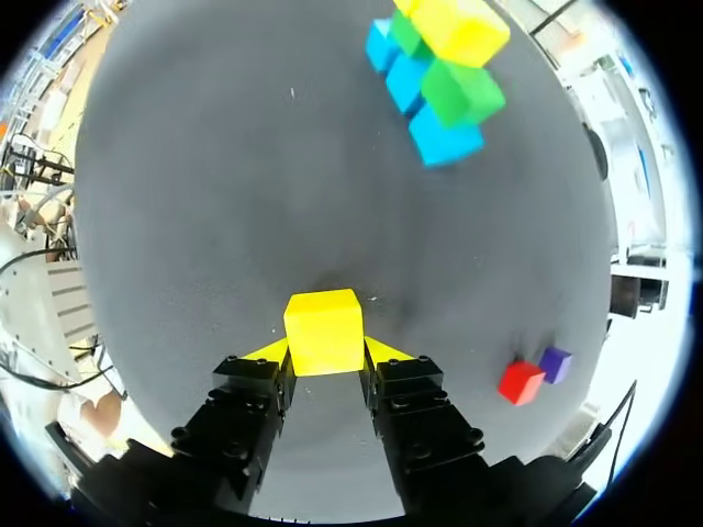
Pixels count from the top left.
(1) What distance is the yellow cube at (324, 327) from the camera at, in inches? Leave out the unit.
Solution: 3.3
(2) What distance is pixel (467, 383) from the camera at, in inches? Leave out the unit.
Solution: 5.7
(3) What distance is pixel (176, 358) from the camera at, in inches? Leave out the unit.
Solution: 4.7
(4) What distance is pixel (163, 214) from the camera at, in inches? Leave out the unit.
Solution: 4.6
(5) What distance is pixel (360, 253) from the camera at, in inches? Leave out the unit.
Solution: 5.1
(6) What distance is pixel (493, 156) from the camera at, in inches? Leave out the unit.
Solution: 5.4
